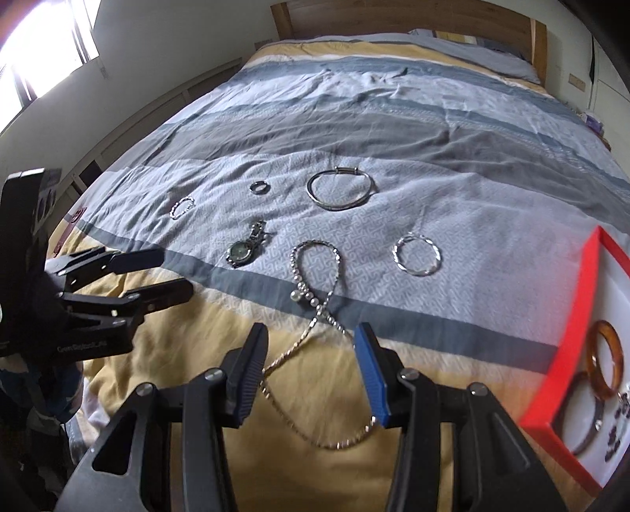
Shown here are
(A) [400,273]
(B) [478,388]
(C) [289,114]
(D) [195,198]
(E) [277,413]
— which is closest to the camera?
(B) [478,388]

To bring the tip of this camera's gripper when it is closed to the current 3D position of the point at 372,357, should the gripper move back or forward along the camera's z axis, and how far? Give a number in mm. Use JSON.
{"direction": "back", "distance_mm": 43}

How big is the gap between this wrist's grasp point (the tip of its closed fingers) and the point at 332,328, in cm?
3.4

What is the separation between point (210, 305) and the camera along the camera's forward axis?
0.620 feet

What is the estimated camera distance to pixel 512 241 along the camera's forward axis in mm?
165

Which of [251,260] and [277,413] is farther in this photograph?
[251,260]

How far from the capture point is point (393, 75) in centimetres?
52.3

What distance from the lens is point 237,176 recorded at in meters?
0.293

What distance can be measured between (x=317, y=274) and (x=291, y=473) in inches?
5.70

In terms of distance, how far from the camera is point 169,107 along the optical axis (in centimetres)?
113.7

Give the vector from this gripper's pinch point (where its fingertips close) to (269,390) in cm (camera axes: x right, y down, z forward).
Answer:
(-2.8, 4.4, 1.0)

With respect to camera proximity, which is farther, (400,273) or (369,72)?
(369,72)

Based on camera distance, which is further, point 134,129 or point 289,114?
point 134,129

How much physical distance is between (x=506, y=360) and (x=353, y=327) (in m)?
0.117

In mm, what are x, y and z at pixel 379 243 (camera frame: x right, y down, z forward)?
(56, -18, 193)

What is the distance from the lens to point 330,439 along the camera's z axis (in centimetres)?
11.7

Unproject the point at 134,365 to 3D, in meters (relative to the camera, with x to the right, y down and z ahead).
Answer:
(-0.158, 0.089, 0.160)

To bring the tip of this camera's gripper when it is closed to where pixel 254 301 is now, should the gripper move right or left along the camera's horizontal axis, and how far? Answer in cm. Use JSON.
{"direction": "left", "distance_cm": 4.5}

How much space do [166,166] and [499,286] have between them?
0.536m

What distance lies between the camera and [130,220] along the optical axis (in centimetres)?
30.4

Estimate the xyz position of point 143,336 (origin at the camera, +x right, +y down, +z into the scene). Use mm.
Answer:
(-156, 66, 179)

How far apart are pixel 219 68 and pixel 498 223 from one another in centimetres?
210.5

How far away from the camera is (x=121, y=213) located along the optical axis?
32.9 cm

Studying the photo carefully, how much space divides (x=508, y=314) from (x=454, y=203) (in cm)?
12.0

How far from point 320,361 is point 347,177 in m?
0.191

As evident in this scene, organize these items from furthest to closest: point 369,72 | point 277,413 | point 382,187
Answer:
point 369,72
point 382,187
point 277,413

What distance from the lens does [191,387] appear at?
0.067 m
